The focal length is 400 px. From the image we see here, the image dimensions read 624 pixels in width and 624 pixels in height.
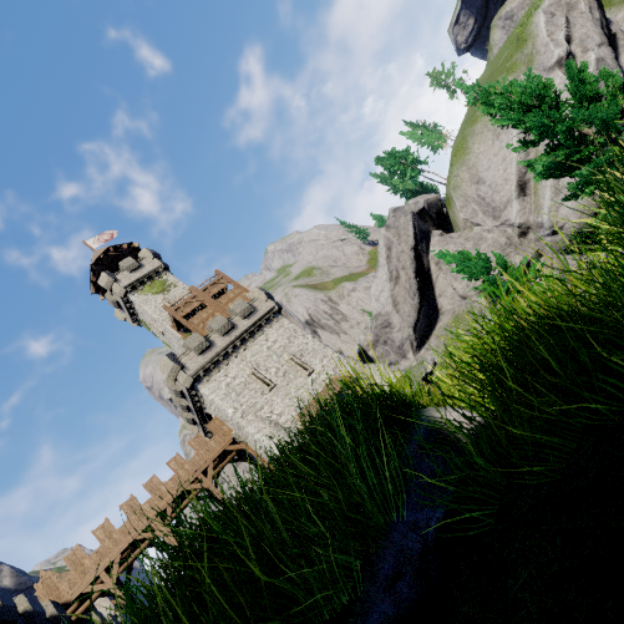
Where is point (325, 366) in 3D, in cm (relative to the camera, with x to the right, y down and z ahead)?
(111, 456, 3288)

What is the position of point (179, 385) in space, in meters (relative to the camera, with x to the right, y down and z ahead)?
(-10.86, 6.07, 32.82)

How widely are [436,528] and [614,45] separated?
51.4 m

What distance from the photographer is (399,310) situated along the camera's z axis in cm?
3935

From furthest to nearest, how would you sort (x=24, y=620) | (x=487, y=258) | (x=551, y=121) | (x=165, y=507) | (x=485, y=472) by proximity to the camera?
(x=487, y=258)
(x=165, y=507)
(x=24, y=620)
(x=551, y=121)
(x=485, y=472)

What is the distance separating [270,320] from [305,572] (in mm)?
33964

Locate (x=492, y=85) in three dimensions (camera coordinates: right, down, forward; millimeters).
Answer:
(6206, -7787, 13677)

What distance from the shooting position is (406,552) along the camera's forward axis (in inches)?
85.5

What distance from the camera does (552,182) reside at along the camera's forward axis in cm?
3420

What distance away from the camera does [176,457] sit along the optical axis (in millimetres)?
30734

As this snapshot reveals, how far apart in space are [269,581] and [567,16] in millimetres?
50577

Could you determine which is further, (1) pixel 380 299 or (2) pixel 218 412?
(1) pixel 380 299

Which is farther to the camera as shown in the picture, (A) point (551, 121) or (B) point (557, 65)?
(B) point (557, 65)

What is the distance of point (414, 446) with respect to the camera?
9.25 feet

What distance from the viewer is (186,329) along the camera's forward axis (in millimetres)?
38873

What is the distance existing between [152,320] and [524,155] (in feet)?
130

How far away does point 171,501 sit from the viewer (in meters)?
28.6

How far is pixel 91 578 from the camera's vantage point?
2551cm

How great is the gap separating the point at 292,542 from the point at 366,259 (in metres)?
71.5

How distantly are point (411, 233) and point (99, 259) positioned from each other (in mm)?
34050

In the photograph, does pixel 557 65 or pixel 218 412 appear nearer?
pixel 218 412

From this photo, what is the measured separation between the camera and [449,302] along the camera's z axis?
40.4 metres

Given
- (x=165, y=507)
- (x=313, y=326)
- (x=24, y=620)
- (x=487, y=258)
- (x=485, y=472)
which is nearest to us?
(x=485, y=472)
